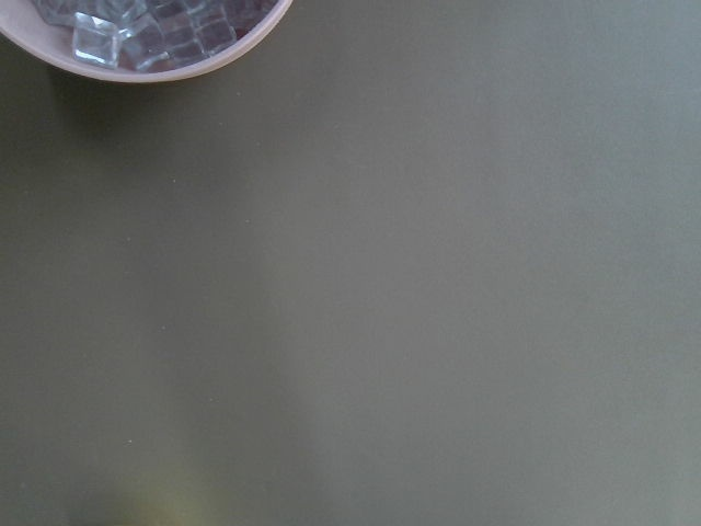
Could you estimate how far the surface at (482, 54) is from the camera? A rough figure will do. Don't use digits.
=> three hundred forty-six millimetres
What's the depth to the surface at (49, 160)? A rough figure will do. Don't use digits.
=> three hundred fifty-three millimetres
Now find how far the surface at (49, 160) is from the surface at (29, 414). A rough figure will do. Don't use digits.
=> one hundred ninety-three millimetres
